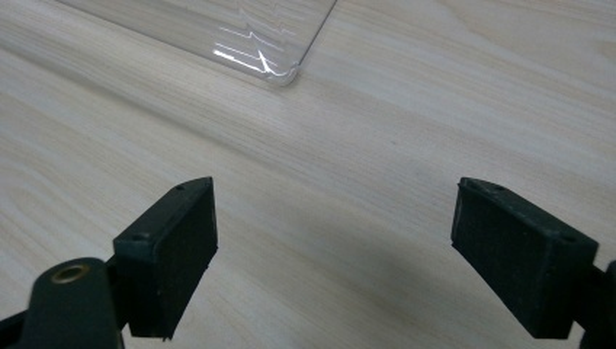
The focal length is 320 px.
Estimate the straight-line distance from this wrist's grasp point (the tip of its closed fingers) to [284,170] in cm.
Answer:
4.6

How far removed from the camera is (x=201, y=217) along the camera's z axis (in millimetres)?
85

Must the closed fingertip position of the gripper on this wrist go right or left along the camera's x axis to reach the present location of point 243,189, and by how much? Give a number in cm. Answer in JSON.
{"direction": "left", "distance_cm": 4.0}

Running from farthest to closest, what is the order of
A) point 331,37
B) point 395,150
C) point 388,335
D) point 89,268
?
point 331,37 > point 395,150 > point 388,335 > point 89,268

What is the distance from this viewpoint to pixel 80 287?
0.058 m

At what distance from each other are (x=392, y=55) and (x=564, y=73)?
0.079 meters

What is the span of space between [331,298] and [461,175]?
7.9 cm

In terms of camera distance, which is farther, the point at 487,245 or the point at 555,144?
the point at 555,144

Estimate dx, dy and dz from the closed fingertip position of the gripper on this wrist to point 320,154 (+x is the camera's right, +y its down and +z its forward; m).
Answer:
(-0.003, -0.016, 0.040)

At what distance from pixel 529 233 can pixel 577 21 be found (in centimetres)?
14.7

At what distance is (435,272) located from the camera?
13.1cm

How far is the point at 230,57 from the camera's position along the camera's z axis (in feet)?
0.575

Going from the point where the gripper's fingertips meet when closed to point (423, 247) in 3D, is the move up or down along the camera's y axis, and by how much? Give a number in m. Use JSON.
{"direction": "down", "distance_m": 0.025}

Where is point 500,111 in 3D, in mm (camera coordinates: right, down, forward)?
(90, -29, 146)

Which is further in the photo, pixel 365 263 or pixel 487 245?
pixel 365 263

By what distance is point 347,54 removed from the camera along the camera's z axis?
166 millimetres

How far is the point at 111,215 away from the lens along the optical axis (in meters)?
0.159

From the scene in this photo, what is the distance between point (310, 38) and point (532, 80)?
0.111 m

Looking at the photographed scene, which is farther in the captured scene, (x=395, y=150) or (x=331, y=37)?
(x=331, y=37)

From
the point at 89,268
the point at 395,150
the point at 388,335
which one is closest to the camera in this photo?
the point at 89,268

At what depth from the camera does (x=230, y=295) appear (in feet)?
0.461

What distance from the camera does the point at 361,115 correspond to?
6.10 inches

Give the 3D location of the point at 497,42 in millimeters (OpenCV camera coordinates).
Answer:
(94, -65, 156)

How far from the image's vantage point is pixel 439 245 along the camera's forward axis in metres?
0.134

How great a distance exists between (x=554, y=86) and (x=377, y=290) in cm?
12.4

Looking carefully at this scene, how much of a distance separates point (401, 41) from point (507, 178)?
8.5 cm

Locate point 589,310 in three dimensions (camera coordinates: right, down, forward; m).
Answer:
(0.056, 0.027, 0.063)
